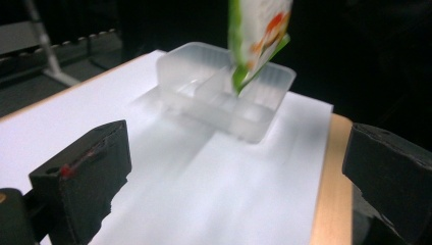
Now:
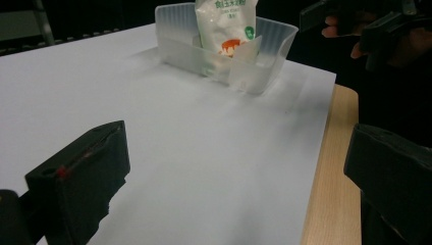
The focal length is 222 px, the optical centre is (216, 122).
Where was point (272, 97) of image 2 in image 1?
[271, 143]
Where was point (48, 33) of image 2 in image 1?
[45, 43]
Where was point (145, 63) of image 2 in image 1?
[149, 110]
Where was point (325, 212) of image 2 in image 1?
out of view
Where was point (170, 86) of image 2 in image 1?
[176, 138]
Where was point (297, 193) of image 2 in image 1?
out of view
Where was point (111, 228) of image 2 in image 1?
out of view
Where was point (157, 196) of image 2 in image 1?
out of view
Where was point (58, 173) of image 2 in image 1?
on the gripper
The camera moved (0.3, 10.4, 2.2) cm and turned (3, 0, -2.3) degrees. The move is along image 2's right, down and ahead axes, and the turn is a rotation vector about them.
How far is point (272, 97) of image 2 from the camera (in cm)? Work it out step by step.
Match in image 1: (271, 143)
Lens distortion: small
Corrected for the turn = (271, 143) rotated by (-3, 0, 2.3) degrees = (270, 157)
Disparity in y = 157 - 97 = 60 px
Pixels from centre = 157 - 122 = 35 px
Depth = (focal length * move down - pixels from centre * move ahead) / disparity = (222 * 10.4 - 35 * 2.2) / 60 = (2308.8 - 77) / 60 = 2231.8 / 60 = 37.2 cm
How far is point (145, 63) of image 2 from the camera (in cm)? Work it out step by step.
Match in image 1: (149, 110)
Lens distortion: small
Corrected for the turn = (149, 110) rotated by (-3, 0, 2.3) degrees = (149, 119)
Disparity in y = 119 - 63 = 56 px
Pixels from centre = 119 - 122 = -3 px
Depth = (focal length * move down - pixels from centre * move ahead) / disparity = (222 * 10.4 - (-3) * 2.2) / 56 = (2308.8 - (-6.6)) / 56 = 2315.4 / 56 = 41.3 cm
